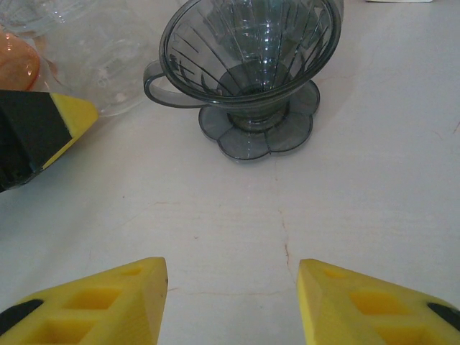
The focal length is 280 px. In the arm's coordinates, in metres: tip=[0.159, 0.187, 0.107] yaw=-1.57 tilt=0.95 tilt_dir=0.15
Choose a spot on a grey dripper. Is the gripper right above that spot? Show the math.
Grey dripper: pixel (251, 65)
Spot straight below the gripper: (262, 293)
Gap right in the image ≈ 0.002 m
Gap up in the image ≈ 0.165 m
Image right, in the arm's axes = (cos(yaw), sin(yaw)) = (cos(-1.57), sin(-1.57)) = (0.001, -1.000)
Image up, in the arm's axes = (-sin(yaw), cos(yaw)) = (1.000, 0.001)
Move = gap right × image right + gap up × image up = 0.002 × (0.001, -1.000) + 0.165 × (1.000, 0.001) = (0.165, -0.002) m
New position = tip + move = (0.159, 0.187) + (0.165, -0.002) = (0.324, 0.185) m
Distance to move = √(0.165² + (-0.002)²) = 0.165 m
Lined up (within 0.02 m)? 0.165 ≥ 0.02, so no
